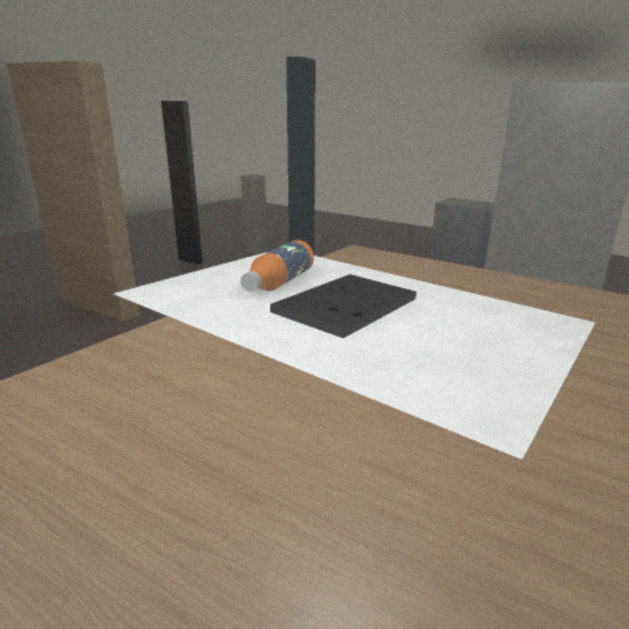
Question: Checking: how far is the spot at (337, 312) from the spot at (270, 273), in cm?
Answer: 15 cm.

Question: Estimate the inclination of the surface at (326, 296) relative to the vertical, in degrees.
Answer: 90 deg.

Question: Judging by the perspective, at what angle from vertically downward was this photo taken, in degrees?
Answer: 67 deg.

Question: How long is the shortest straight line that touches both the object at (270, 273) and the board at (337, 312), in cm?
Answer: 5 cm.

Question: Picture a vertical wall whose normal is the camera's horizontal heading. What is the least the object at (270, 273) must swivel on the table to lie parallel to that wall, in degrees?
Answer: 65 deg.

